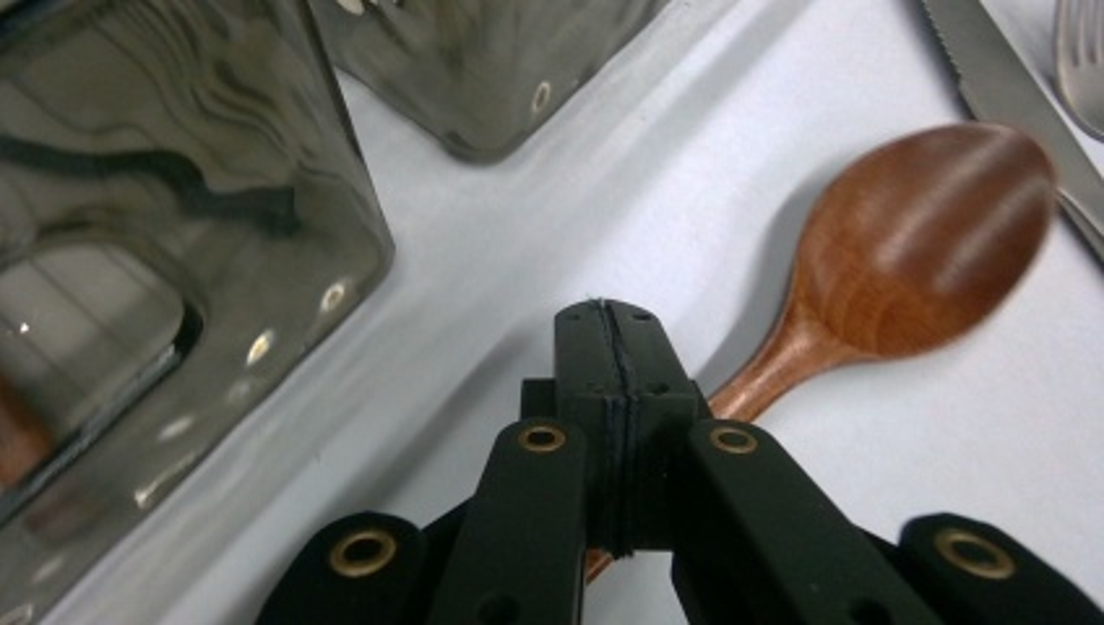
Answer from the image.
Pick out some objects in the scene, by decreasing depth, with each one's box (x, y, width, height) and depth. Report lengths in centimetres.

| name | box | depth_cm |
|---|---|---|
| silver knife | [922, 0, 182, 260] | 14.6 |
| brown wooden spoon | [708, 122, 349, 300] | 11.7 |
| clear plastic container | [312, 0, 355, 161] | 10.7 |
| clear plastic container | [0, 0, 393, 622] | 6.6 |

